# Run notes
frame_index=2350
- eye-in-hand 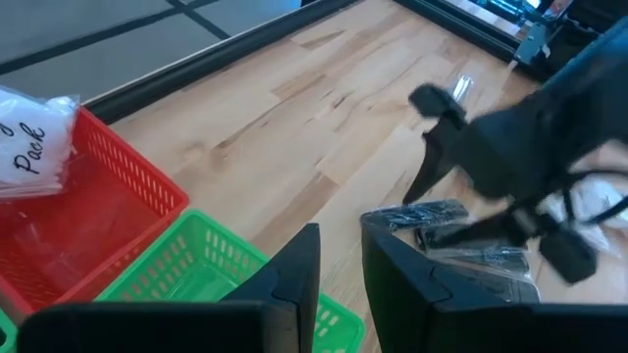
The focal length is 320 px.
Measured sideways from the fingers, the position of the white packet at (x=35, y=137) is 8.4 inches left.
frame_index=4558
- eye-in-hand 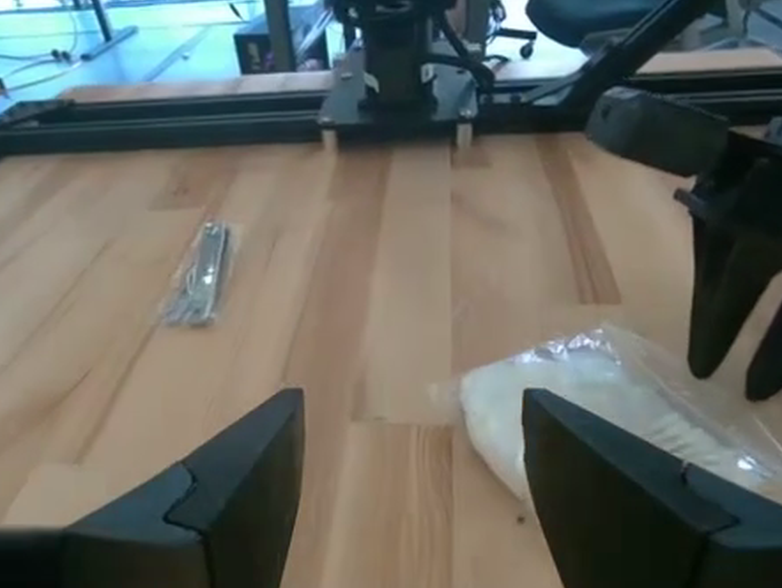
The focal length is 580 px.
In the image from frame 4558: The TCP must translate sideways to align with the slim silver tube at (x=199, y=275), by 4.4 inches left.
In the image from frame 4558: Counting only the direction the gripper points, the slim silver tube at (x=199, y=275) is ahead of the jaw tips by 8.9 inches.
